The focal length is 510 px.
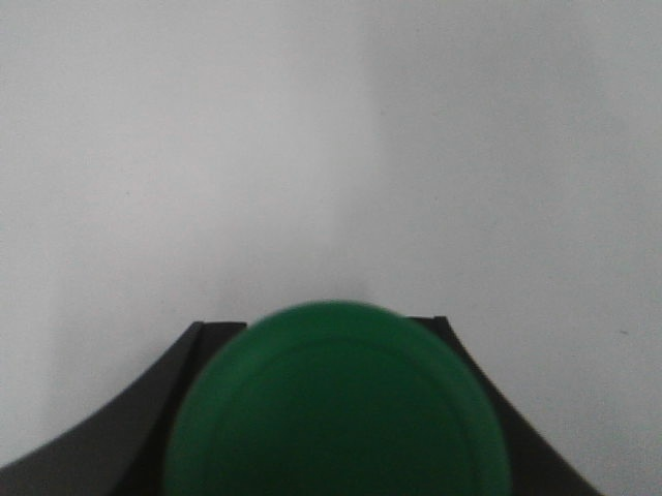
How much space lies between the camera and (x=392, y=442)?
73 millimetres

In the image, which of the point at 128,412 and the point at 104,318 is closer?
the point at 128,412

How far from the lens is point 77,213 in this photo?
0.150 metres

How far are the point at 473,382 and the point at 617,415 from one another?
9.4 centimetres

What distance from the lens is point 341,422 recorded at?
74 millimetres

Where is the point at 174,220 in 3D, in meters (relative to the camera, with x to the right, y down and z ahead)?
(-0.042, -0.002, 0.151)

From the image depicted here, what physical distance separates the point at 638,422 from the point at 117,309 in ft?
0.486

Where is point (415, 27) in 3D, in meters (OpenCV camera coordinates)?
(0.032, -0.065, 0.168)

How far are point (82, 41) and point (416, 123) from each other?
107 millimetres

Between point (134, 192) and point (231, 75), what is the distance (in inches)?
1.86

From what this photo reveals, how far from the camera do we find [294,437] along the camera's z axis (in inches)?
2.89

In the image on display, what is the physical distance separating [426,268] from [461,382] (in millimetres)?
76

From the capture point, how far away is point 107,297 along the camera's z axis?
145 millimetres

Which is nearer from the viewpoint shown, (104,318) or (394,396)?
(394,396)

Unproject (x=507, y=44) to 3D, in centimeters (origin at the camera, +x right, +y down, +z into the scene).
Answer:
(6.3, -6.0, 16.9)

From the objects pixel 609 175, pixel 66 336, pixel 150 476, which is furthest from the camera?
pixel 609 175

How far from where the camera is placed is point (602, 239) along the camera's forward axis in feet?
0.512

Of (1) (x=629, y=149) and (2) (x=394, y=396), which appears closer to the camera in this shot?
(2) (x=394, y=396)

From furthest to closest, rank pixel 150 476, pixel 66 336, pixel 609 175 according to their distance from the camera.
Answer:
pixel 609 175 > pixel 66 336 > pixel 150 476

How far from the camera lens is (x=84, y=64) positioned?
0.523ft

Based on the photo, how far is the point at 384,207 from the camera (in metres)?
0.155

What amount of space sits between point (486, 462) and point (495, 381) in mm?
80

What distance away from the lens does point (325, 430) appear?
0.242ft
